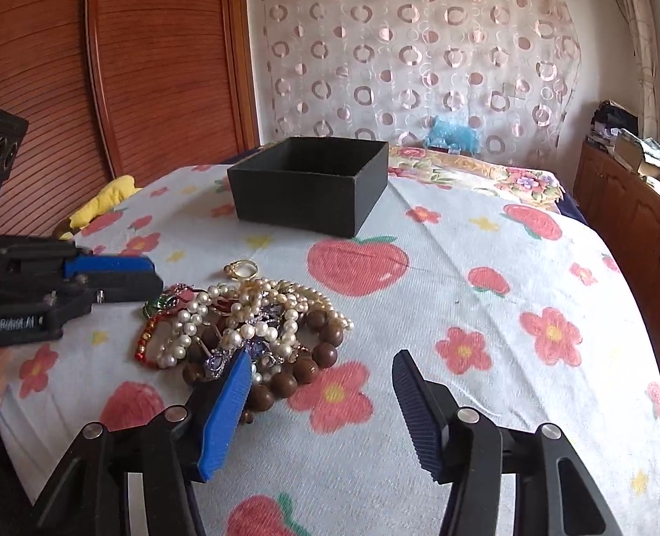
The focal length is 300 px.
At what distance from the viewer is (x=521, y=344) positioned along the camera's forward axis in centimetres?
15.8

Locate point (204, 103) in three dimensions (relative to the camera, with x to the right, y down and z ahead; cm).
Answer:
(-52.6, -70.8, 105.7)

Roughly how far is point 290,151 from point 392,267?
0.215 metres

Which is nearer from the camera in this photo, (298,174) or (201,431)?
(201,431)

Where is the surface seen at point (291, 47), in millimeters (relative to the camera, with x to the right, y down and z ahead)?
(-270, -1648, 1769)

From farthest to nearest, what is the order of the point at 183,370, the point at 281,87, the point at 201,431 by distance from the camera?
the point at 281,87 > the point at 183,370 > the point at 201,431

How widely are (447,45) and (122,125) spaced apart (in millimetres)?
1893

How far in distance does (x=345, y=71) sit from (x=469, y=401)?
2.209 m

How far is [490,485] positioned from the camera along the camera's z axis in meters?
0.046

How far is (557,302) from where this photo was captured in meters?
0.183

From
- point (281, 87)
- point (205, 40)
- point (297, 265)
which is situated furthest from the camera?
point (281, 87)

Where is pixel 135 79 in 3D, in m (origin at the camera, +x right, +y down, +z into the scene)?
(-0.651, -0.656, 0.702)

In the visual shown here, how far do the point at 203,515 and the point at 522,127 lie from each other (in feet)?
7.339

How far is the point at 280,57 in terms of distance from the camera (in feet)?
6.041

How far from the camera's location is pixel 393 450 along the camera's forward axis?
0.117m

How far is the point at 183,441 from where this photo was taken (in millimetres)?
62

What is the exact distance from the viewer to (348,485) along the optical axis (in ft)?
0.344

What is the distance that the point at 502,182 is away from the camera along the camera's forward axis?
1090 mm

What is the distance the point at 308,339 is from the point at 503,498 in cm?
13.8

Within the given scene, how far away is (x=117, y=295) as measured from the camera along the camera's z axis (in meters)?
0.126

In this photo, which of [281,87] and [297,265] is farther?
[281,87]

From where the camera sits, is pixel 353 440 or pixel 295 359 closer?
pixel 353 440
